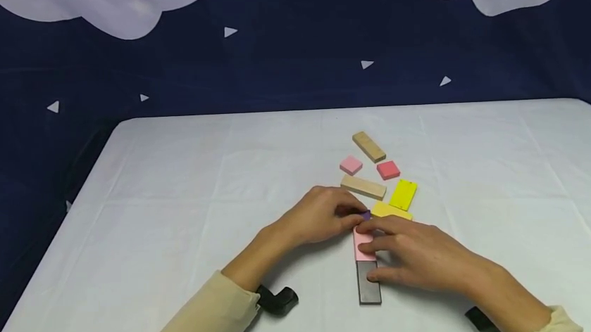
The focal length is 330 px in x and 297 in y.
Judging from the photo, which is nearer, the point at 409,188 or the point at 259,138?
the point at 409,188

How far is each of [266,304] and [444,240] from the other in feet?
0.814

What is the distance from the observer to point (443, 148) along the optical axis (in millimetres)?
618

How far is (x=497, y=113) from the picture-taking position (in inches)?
26.15

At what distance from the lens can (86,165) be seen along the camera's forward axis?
675mm

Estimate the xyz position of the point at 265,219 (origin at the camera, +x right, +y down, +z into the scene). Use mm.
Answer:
(-51, 98, 563)

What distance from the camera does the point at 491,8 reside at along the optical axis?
0.495m

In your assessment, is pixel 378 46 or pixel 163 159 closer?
pixel 378 46

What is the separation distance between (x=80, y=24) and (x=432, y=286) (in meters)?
0.710

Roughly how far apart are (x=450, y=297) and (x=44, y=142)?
0.747m

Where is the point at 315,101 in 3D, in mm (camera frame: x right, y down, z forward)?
(45, -156, 711)

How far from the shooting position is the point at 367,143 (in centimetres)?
62.7

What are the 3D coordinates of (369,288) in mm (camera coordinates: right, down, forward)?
(101, 185, 465)

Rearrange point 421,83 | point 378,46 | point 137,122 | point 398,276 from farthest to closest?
point 137,122 > point 421,83 > point 378,46 > point 398,276

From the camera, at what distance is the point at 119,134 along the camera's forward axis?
0.725 meters

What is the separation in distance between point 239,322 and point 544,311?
1.092 feet

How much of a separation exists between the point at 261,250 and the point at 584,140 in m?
0.615

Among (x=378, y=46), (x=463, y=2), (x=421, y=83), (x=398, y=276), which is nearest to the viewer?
(x=398, y=276)

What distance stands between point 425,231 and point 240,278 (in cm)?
24.6

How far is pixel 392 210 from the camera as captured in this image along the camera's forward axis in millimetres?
538

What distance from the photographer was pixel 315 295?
0.486 metres

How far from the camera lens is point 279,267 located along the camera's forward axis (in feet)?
1.687
